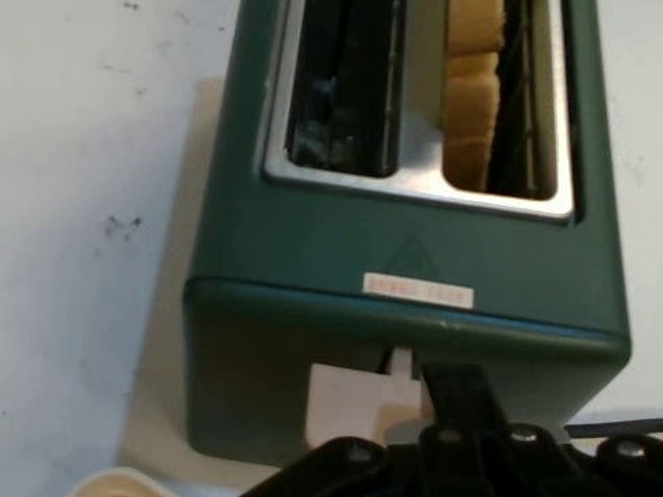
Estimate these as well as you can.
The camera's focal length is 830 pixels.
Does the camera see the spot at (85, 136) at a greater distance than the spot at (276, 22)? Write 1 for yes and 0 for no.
1
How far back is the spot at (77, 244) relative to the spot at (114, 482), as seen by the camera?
Around 6.6 centimetres
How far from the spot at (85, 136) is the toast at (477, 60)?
Around 25.7 centimetres
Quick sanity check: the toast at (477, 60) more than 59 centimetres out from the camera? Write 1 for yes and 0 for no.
0
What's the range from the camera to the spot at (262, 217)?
Around 23.6 centimetres
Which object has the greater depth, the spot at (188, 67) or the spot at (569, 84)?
The spot at (188, 67)
